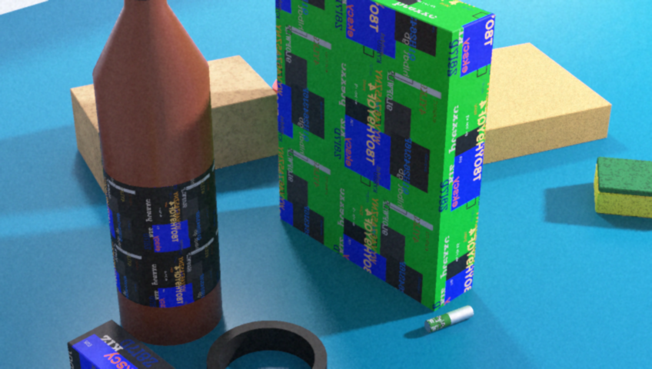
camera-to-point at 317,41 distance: 986 mm.
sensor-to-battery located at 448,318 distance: 981 mm.
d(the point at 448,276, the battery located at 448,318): 38 mm.
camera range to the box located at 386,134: 964 mm.
